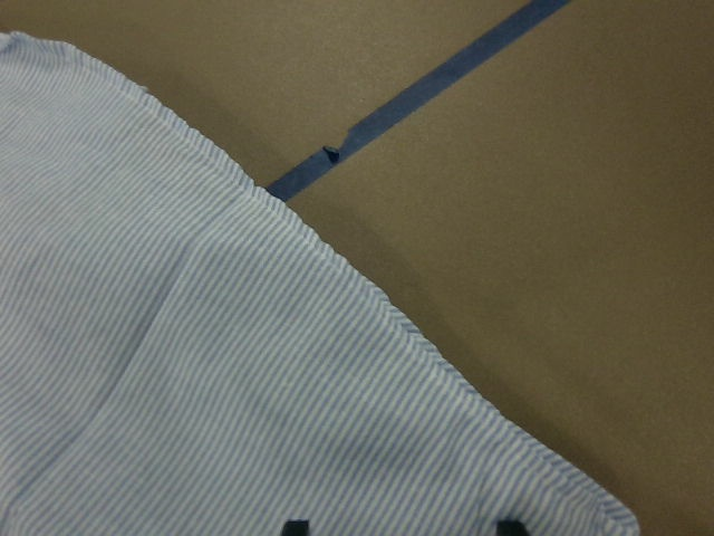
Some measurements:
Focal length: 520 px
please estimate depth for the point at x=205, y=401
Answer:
16.4 cm
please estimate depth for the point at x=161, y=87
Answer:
22.2 cm
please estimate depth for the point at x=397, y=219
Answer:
18.6 cm
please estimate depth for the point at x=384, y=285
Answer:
18.0 cm
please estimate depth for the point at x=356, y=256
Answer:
18.5 cm
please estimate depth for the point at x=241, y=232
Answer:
17.4 cm
